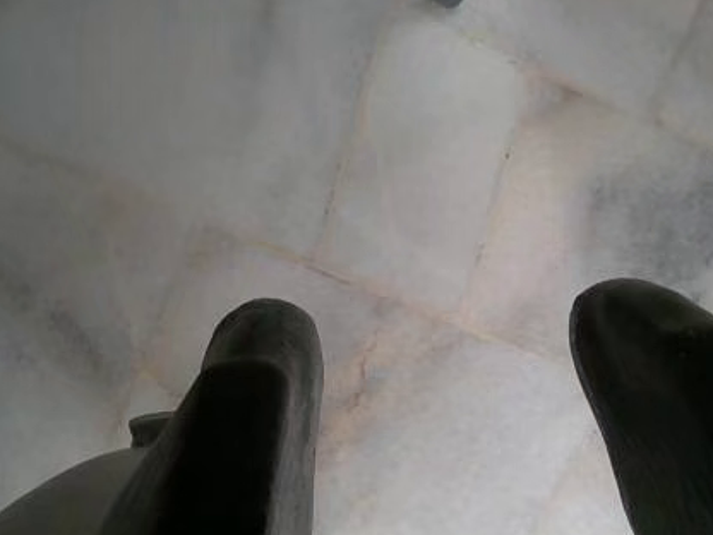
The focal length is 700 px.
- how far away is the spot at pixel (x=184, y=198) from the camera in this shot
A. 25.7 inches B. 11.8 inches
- A
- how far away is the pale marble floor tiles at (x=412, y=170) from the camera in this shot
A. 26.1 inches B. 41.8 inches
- A
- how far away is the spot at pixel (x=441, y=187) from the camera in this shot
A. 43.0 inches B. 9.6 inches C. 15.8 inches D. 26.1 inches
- D
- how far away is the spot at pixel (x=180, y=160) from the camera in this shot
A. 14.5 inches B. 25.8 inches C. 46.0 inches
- B
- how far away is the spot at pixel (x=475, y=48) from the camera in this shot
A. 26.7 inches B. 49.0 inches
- A
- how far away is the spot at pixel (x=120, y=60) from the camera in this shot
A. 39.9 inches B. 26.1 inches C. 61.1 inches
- B
